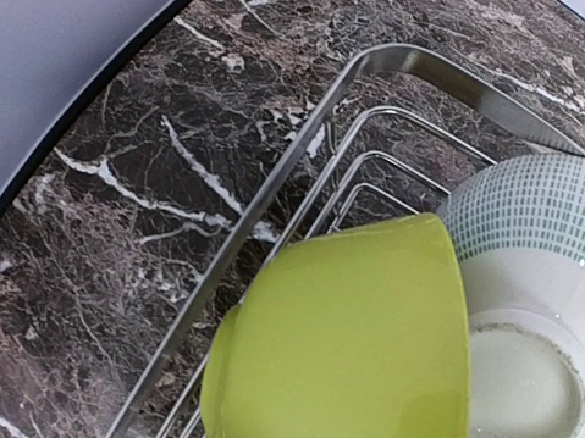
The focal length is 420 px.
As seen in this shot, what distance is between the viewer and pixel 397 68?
25.0cm

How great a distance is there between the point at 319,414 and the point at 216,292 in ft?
0.504

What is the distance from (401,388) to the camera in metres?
0.059

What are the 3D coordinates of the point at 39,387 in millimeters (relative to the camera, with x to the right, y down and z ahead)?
(-140, 91, 188)

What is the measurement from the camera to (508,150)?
23.8 cm

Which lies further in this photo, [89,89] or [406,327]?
[89,89]

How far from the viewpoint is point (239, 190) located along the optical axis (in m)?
0.224

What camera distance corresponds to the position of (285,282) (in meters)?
0.076

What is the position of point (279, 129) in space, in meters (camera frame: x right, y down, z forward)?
(-0.008, -0.051, 0.235)

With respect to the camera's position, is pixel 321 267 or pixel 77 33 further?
pixel 77 33

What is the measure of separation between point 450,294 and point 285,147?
178 millimetres

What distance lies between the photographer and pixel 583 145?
0.243m

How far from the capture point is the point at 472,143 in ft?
0.780

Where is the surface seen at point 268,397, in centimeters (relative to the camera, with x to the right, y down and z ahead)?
(-0.4, 2.9, 6.5)

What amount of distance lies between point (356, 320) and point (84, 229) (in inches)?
7.68

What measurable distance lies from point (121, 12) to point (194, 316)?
223mm

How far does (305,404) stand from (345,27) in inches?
9.99

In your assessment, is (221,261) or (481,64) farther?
(481,64)

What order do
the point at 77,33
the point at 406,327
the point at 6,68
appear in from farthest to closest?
the point at 77,33, the point at 6,68, the point at 406,327

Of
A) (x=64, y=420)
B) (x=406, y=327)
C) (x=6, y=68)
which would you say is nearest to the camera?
(x=406, y=327)

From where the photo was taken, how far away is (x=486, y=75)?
25.3 centimetres

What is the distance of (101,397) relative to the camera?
0.190 meters

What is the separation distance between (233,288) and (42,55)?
196 millimetres
